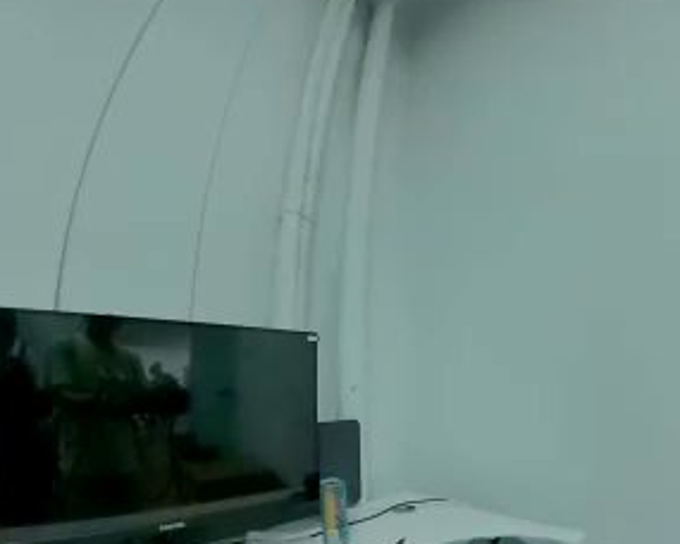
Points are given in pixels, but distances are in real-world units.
[request] dist point (x=256, y=285) to point (x=418, y=218)?
[reply] 57.9 cm.
[request] Which of point (x=294, y=499) and point (x=418, y=218) is at the greater distance from the camera?
[reply] Point (x=418, y=218).
[request] What's the distance from my viewpoint to point (x=492, y=139)?
[reply] 107.4 cm.
[request] Less than 140 cm from the camera: is that where point (x=354, y=478) is?
[reply] Yes.
